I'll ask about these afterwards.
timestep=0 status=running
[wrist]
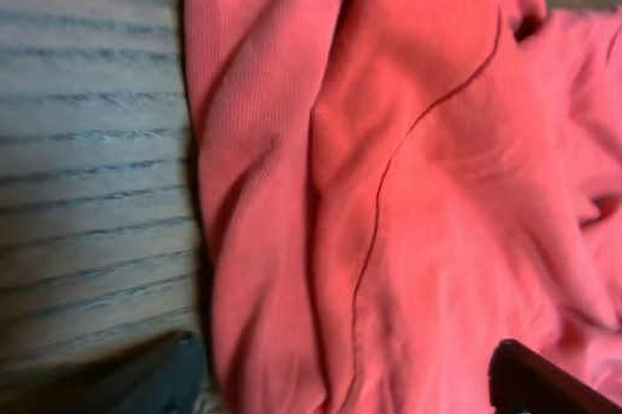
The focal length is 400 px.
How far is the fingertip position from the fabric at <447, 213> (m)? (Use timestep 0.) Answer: 0.076m.
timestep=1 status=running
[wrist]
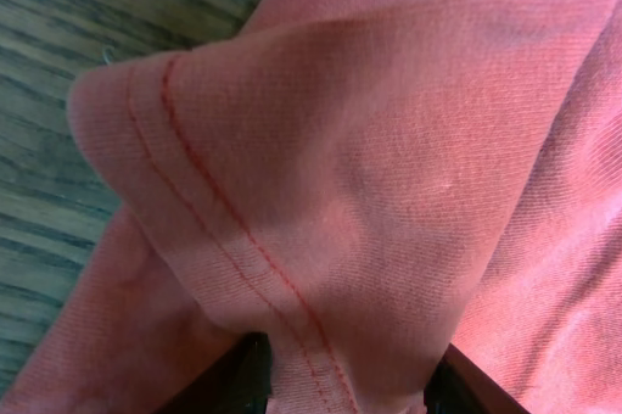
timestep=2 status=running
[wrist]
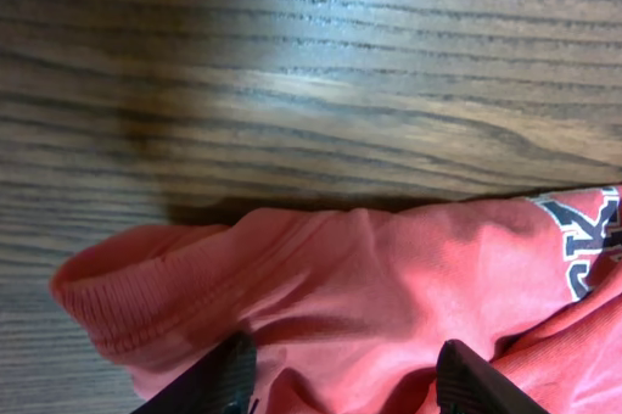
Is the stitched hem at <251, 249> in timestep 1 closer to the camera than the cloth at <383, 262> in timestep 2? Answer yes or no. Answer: Yes.
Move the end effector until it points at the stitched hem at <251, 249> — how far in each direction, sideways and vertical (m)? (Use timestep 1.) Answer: Left: 0.020m and up: 0.028m.
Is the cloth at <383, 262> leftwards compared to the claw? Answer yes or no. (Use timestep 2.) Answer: No.
